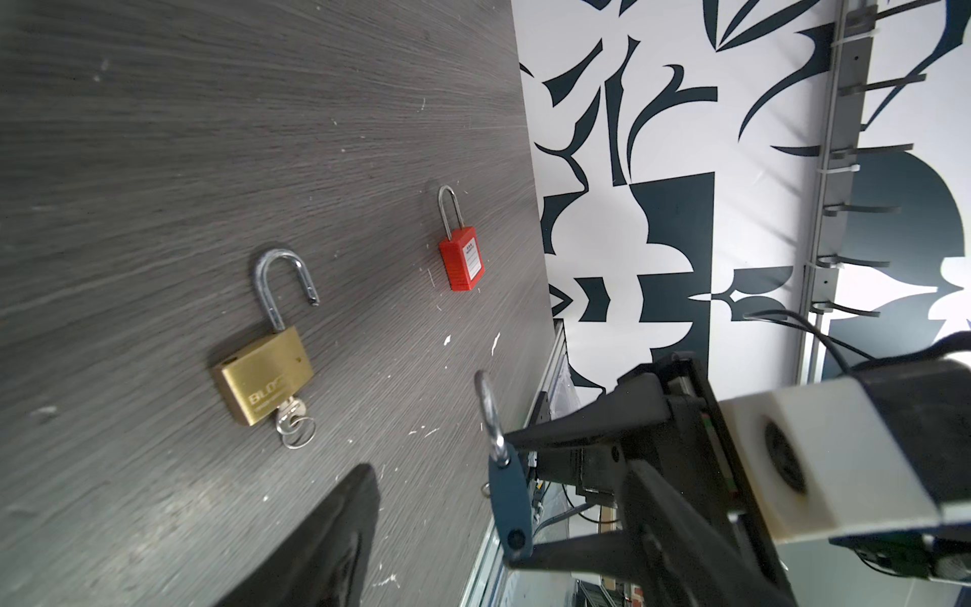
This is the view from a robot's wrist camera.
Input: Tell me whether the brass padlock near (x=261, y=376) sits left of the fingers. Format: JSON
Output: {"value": true}
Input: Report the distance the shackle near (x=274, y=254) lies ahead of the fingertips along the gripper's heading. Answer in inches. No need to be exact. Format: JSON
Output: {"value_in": 3}
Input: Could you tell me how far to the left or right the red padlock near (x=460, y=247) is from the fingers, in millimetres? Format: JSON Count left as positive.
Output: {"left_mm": 29}
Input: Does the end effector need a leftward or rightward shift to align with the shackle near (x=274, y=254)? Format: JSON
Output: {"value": "left"}
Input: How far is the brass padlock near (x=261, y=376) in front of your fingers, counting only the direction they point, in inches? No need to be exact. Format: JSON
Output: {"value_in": 2}
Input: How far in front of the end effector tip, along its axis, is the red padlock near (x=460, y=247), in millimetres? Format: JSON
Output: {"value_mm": 220}
